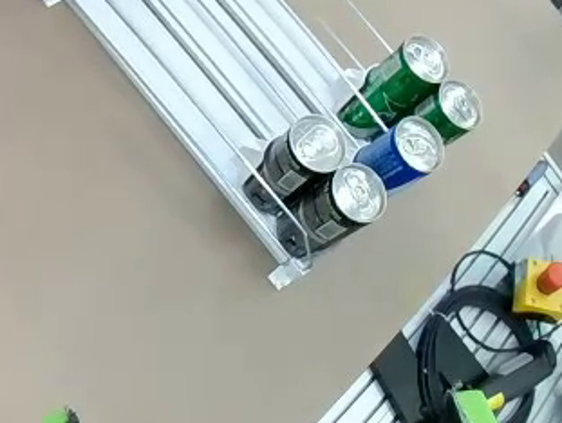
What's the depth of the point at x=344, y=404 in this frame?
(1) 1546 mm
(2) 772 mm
2
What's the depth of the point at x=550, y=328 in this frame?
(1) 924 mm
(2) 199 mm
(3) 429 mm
1
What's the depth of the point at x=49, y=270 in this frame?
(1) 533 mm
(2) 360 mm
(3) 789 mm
1
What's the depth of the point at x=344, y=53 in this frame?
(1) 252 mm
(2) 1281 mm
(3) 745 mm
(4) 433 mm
3
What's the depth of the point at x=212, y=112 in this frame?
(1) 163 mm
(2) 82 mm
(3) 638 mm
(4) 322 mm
3
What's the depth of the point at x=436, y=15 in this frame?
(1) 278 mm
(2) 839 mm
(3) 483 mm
2
